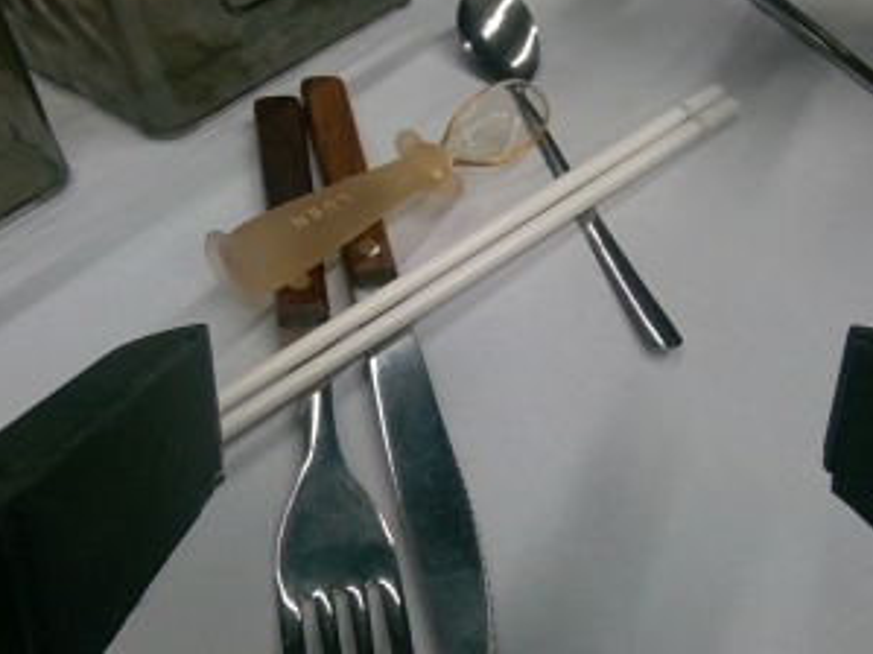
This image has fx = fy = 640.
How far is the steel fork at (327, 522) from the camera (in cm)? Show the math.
True size ≈ 2.1 cm
Opposite edges: (281, 527), (383, 518)
Apparent size = √((383 - 281)² + (527 - 518)²) = 102 px
Distance = focal length × true size / apparent size = 640 × 2.1 / 102 = 13.2 cm
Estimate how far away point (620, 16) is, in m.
0.313
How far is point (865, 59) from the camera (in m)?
0.312
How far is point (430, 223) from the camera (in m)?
0.201
